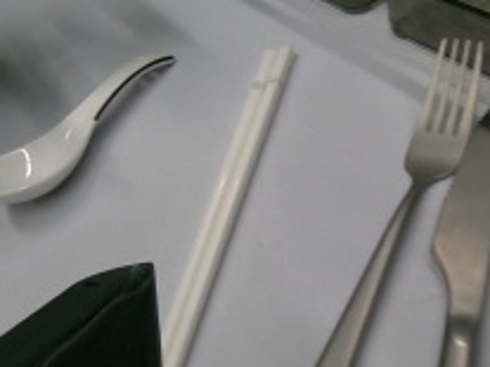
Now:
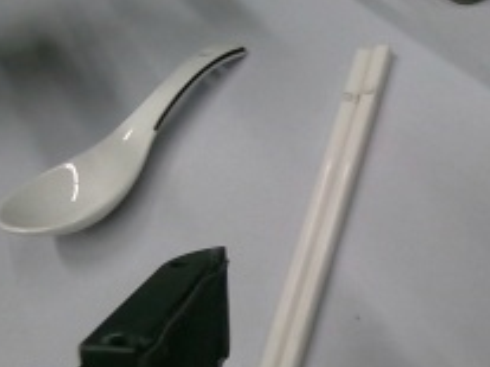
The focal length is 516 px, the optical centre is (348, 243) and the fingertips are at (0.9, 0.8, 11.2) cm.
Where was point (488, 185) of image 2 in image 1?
[365, 141]
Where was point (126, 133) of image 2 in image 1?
[70, 127]
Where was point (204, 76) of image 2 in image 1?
[138, 79]
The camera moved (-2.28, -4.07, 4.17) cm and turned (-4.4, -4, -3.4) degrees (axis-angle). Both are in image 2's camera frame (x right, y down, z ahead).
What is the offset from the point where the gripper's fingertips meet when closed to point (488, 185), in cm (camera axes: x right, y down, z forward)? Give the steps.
In image 1: (365, 141)
Lens distortion: small
Without the rotation = (365, 141) rotated by (4.4, 4, 3.4) degrees = (409, 101)
Shift in y = 101 - 185 = -84 px
Pixels from centre = 101 - 243 = -142 px
Depth = (focal length * move down - pixels from centre * move ahead) / shift = (516 * (-4.07) - (-142) * 4.17) / (-84) = (-2100.12 - (-592.14)) / (-84) = -1507.98 / (-84) = 18.0 cm
Right of the camera = (x - centre x) * depth / focal length = (488 - 348) * 18.0 / 516 = 4.9 cm
Down from the camera = (y - centre y) * depth / focal length = (185 - 243) * 18.0 / 516 = -2.0 cm
Offset = (right, down, depth) - fingertips = (4.9, -2.0, 18.0) - (0.9, 0.8, 11.2) = (4.0, -2.8, 6.8) cm
Between the fingers? no
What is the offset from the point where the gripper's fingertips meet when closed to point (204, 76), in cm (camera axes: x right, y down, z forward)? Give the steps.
In image 1: (138, 79)
Lens distortion: small
Without the rotation = (138, 79) rotated by (4.4, 4, 3.4) degrees = (185, 28)
Shift in y = 28 - 76 = -48 px
Pixels from centre = 28 - 243 = -215 px
Depth = (focal length * move down - pixels from centre * move ahead) / shift = (516 * (-4.07) - (-215) * 4.17) / (-48) = (-2100.12 - (-896.55)) / (-48) = -1203.57 / (-48) = 25.1 cm
Right of the camera = (x - centre x) * depth / focal length = (204 - 348) * 25.1 / 516 = -7.0 cm
Down from the camera = (y - centre y) * depth / focal length = (76 - 243) * 25.1 / 516 = -8.1 cm
Offset = (right, down, depth) - fingertips = (-7.0, -8.1, 25.1) - (0.9, 0.8, 11.2) = (-7.9, -8.9, 13.9) cm
Between the fingers? no
